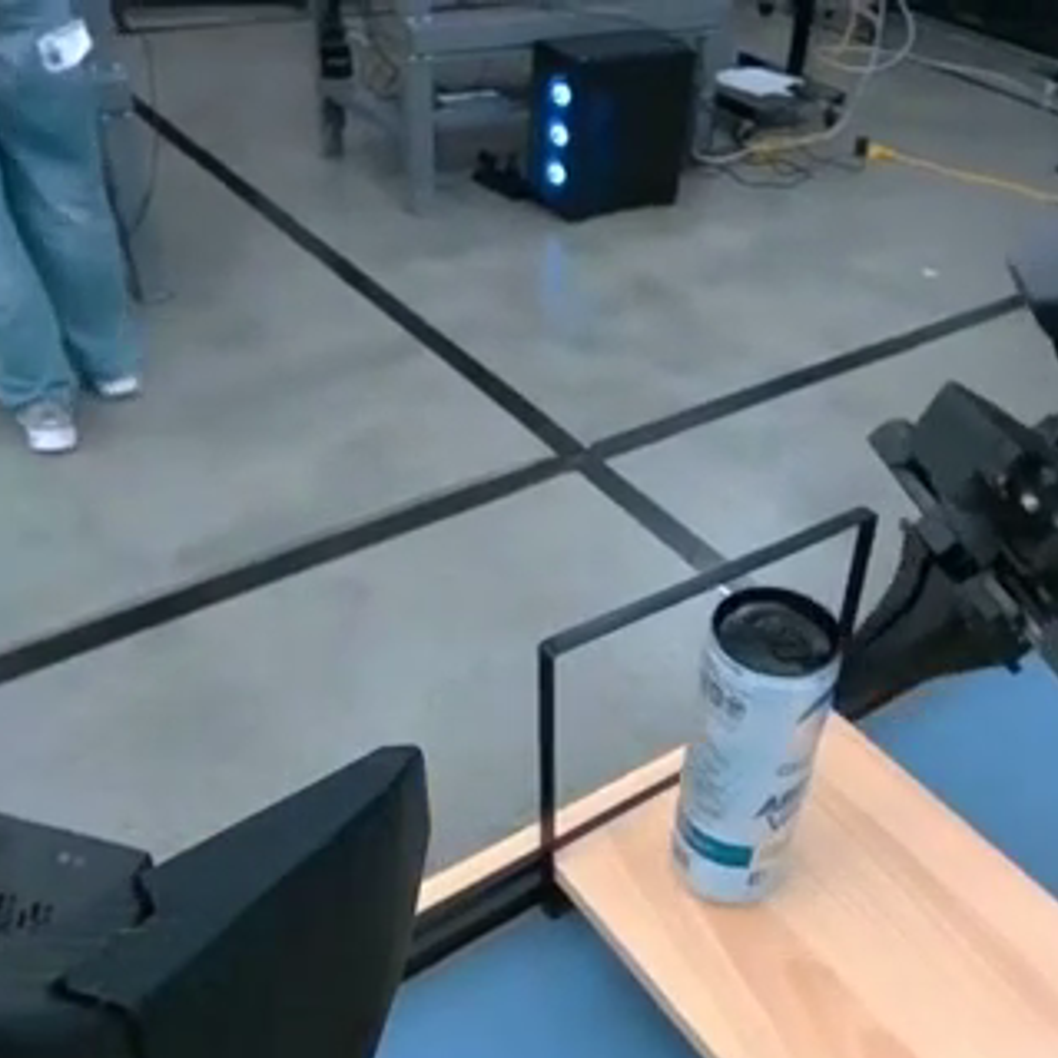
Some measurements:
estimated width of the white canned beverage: 53 mm.
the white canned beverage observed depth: 437 mm.
